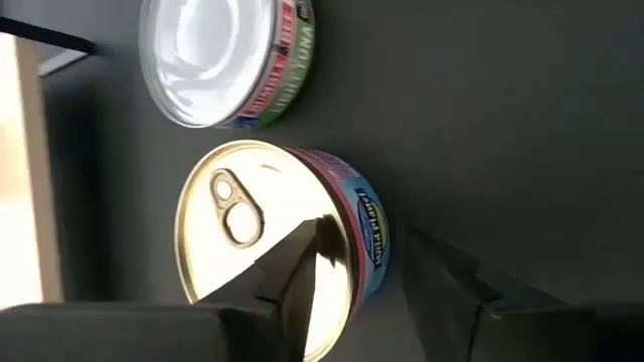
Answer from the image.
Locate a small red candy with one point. Not visible.
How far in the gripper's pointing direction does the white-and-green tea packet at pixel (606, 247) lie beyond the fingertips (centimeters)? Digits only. Can't see any white-and-green tea packet.
